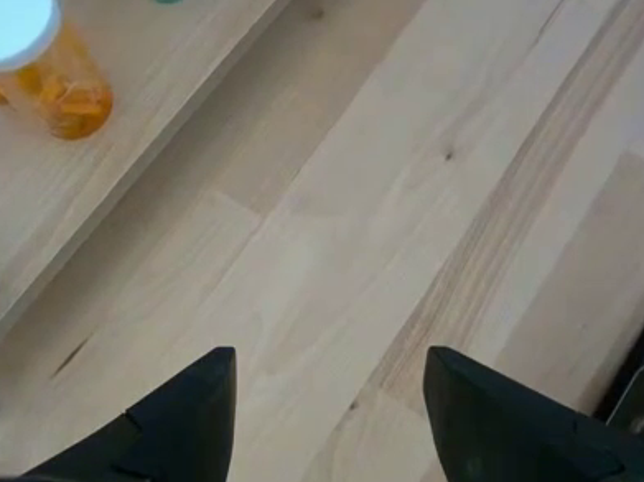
Assuming the camera doesn't move, which way should the white cap seen at 5,17 be pushed sideways so it sits in the horizontal centre of the image?
right
With this view, which vertical direction should the gripper go to line up with the white cap seen at 5,17?
up
